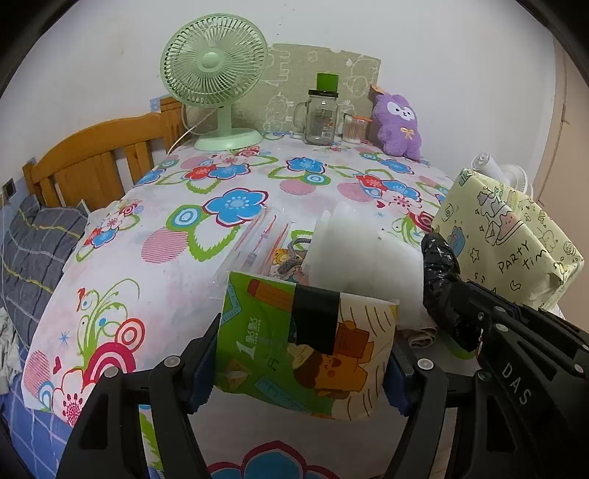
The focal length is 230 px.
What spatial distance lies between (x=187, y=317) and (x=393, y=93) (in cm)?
75.8

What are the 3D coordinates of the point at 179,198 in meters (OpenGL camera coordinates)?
(-0.166, 0.084, -0.282)

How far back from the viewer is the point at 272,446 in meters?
0.10

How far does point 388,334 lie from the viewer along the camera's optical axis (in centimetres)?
7.8

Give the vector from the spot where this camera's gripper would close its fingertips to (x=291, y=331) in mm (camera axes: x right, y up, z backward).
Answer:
(-2, 7, 49)

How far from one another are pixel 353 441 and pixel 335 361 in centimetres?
7.6

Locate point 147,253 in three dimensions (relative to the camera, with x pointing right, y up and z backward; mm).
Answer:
(-156, 4, -200)

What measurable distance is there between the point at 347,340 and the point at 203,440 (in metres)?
0.11

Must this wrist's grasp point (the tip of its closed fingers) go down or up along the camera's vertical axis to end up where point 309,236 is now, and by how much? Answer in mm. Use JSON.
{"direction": "up", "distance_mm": 56}

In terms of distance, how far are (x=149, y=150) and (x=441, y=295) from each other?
0.79m

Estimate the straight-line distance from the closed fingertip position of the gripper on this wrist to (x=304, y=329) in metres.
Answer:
0.05

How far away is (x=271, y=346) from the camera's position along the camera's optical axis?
81 mm

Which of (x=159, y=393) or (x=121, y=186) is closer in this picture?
(x=159, y=393)

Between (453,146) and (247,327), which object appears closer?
(247,327)

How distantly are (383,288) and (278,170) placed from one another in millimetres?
295

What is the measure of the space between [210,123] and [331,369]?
0.70m

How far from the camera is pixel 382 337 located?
78 mm

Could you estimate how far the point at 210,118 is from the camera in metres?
0.54

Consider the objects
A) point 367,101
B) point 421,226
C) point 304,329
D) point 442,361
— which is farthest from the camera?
point 367,101

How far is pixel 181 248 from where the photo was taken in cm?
20.9

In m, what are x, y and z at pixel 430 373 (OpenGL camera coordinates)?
(0.048, -0.042, -0.063)

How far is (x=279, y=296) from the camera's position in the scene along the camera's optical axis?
86 millimetres

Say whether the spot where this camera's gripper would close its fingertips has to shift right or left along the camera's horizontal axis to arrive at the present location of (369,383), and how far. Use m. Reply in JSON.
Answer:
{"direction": "right", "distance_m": 0.028}

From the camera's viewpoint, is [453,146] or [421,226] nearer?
[421,226]

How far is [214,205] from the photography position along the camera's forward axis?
0.27m

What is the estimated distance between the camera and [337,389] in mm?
75

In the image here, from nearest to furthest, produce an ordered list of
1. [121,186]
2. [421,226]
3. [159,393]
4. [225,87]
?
[159,393], [421,226], [225,87], [121,186]
